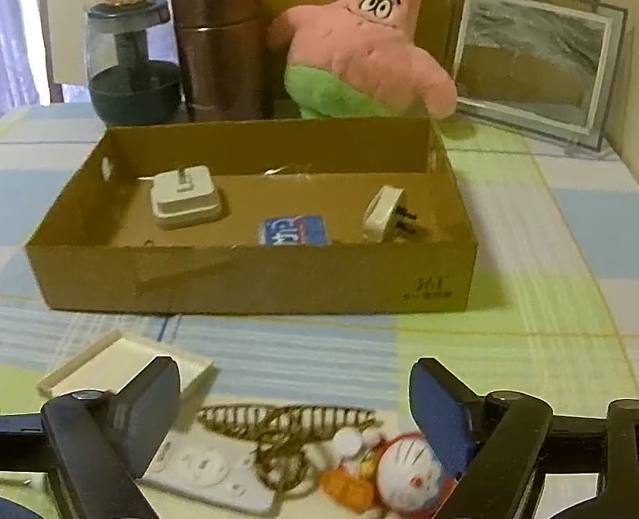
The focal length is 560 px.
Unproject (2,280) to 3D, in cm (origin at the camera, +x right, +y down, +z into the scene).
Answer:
(-28.4, 2.1, 45.6)

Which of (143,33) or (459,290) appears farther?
(143,33)

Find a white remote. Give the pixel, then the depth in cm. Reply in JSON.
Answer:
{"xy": [213, 475], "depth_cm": 30.0}

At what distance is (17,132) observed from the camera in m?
0.700

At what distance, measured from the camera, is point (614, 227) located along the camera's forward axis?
50.0 centimetres

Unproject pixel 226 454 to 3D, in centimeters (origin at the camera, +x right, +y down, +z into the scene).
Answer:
(-5.3, 11.4, 31.6)

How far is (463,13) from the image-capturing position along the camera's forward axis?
2.100ft

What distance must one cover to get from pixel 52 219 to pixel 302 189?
0.243 m

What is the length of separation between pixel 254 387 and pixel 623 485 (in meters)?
0.322

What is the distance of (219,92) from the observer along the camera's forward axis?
2.118ft

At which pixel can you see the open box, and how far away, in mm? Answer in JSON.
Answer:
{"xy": [251, 289], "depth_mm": 407}

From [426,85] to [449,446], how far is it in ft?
1.836

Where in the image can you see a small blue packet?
(295,232)

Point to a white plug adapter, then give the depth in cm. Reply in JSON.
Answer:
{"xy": [187, 199], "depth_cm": 50.5}

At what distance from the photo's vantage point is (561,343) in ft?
1.275

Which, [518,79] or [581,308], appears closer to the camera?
[581,308]

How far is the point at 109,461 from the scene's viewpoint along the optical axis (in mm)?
72

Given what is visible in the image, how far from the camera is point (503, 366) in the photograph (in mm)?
375

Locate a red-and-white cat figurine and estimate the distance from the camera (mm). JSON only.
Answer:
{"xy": [407, 475], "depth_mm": 268}

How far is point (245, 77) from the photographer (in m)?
0.645

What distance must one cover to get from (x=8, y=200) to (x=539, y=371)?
0.550 m

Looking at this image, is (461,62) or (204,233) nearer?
(204,233)
